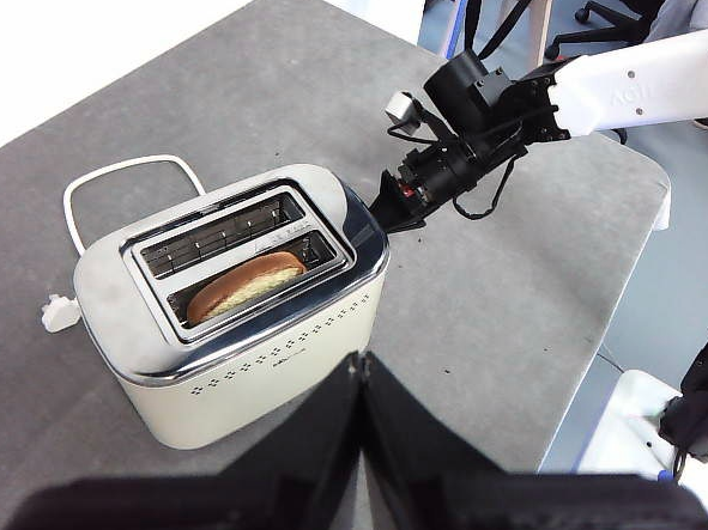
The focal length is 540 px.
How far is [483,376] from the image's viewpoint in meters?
0.609

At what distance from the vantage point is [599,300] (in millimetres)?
684

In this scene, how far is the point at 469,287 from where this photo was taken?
0.677 metres

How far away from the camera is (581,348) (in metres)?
0.642

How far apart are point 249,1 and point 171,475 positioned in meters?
0.836

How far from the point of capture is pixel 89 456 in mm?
522

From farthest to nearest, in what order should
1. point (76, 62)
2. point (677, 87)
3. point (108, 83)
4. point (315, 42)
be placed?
point (315, 42) → point (108, 83) → point (76, 62) → point (677, 87)

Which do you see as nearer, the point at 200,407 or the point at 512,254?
the point at 200,407

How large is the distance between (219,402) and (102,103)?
55.8cm

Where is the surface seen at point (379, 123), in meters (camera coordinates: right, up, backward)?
(0.039, 0.219, -0.841)

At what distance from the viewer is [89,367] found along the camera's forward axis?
1.879ft

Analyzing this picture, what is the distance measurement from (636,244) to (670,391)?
21.5 cm

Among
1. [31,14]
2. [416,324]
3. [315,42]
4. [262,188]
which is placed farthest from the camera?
[315,42]

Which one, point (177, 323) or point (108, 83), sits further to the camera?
point (108, 83)

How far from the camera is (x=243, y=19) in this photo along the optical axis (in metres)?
0.966

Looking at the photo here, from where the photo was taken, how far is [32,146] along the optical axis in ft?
2.438

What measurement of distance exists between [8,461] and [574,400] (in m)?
0.580

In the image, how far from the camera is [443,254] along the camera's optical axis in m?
0.704

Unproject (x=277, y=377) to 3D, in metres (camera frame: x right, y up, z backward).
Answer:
(-0.068, -0.101, -0.488)

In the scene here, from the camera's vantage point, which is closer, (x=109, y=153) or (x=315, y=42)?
(x=109, y=153)

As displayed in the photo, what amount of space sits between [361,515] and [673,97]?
1.465 ft

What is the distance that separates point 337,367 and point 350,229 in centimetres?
37.2

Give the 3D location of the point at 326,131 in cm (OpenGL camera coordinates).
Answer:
(-4.2, 20.3, -82.0)
